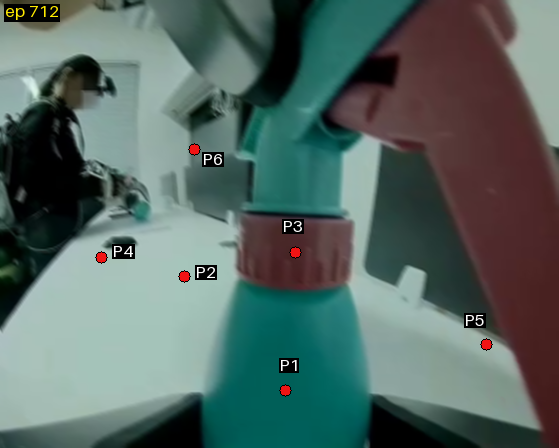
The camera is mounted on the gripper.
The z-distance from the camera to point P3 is 65 mm.
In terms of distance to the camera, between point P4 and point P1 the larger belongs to point P4.
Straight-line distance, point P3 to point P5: 307 mm.
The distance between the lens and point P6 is 2341 mm.
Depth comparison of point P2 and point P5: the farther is point P2.
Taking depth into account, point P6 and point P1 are 2614 mm apart.
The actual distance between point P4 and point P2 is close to 287 mm.
